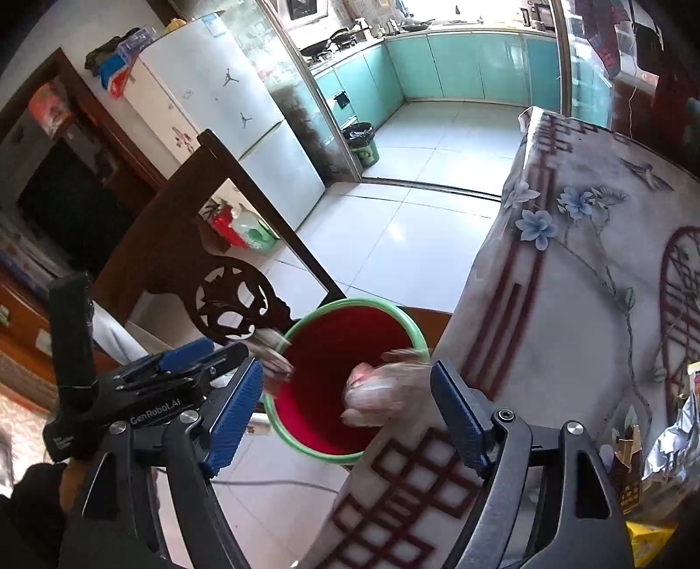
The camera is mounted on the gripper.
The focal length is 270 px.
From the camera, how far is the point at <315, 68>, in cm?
That's 137.9 centimetres.
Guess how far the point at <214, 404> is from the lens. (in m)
Somewhere near 0.081 metres.
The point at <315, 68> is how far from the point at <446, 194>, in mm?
Somewhere around 1238 millimetres.
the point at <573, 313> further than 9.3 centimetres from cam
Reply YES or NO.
YES
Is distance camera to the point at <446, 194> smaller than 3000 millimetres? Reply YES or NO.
YES
